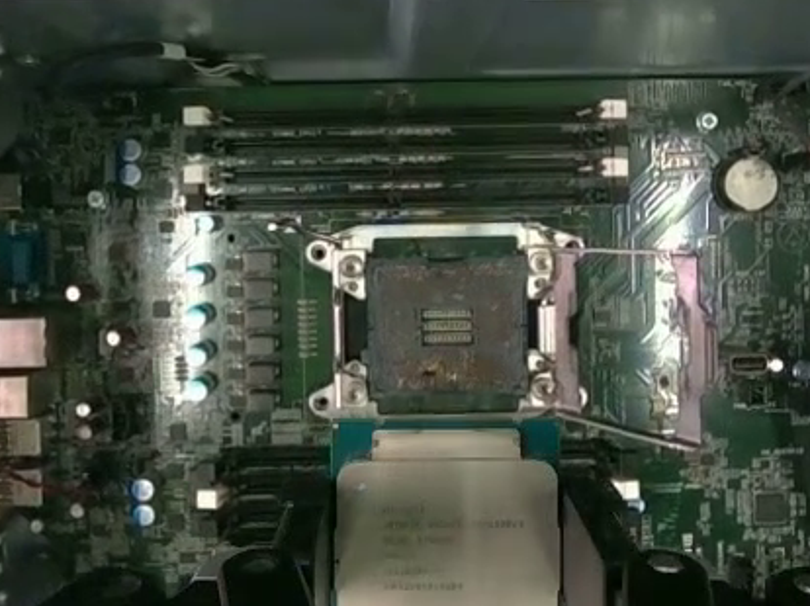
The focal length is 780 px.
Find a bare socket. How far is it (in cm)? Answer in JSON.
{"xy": [447, 323], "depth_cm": 28.7}
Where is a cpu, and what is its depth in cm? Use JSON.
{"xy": [447, 560], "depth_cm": 14.9}
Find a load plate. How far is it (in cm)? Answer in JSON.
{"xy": [652, 335], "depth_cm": 29.1}
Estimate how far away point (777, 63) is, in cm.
27.0
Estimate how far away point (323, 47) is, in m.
0.243
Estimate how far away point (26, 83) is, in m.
0.244
